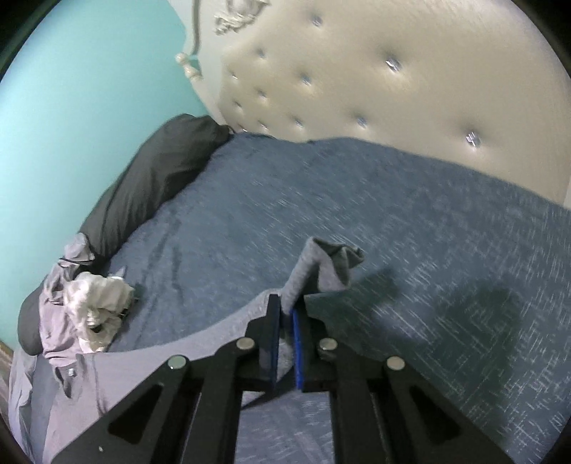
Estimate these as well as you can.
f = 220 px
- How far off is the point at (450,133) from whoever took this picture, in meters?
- 0.182 meters
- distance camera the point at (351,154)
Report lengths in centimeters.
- 32.5 centimeters
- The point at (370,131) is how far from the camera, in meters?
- 0.300 meters
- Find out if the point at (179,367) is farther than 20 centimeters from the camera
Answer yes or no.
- No
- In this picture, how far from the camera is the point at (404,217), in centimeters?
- 20.5 centimeters
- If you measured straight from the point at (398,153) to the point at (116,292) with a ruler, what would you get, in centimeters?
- 58.2 centimeters
